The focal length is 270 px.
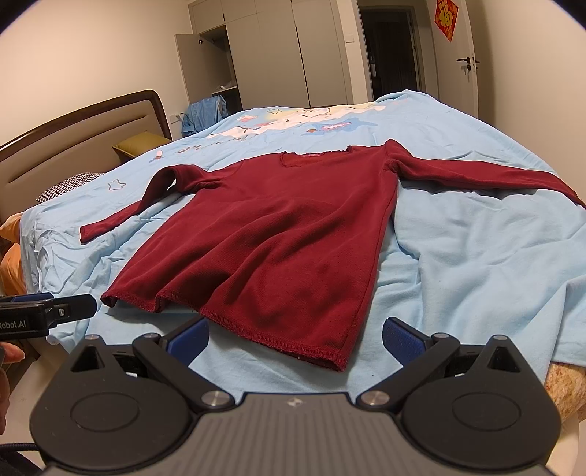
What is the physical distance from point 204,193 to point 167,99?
2.774 metres

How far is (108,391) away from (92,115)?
233.8cm

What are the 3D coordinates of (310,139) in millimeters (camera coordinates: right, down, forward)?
(42, -378, 830)

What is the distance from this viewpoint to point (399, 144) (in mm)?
476

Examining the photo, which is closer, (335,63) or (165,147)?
(165,147)

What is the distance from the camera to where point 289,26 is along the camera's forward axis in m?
2.277

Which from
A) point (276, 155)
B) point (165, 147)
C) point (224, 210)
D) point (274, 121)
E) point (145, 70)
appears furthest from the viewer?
point (145, 70)

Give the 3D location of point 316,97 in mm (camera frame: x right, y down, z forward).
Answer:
(230, -1820, 2749)

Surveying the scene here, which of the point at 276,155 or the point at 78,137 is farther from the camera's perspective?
the point at 78,137

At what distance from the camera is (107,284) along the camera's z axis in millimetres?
340

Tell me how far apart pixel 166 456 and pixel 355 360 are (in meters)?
0.197

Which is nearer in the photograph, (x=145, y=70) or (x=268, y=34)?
(x=145, y=70)

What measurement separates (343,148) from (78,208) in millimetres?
790

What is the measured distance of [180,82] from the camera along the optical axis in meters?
2.515

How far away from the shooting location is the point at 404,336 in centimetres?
10.8

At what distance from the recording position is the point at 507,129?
1.700m

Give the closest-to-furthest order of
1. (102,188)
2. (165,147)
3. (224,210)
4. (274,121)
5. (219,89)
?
(224,210), (102,188), (165,147), (274,121), (219,89)

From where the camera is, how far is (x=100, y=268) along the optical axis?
36.8cm

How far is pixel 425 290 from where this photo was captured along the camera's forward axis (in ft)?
0.745

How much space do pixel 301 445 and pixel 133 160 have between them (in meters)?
1.397

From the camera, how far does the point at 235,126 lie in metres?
1.550

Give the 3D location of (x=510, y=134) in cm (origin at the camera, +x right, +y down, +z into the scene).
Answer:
(189.5, -107.8, 168.6)

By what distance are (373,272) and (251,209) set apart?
0.690ft
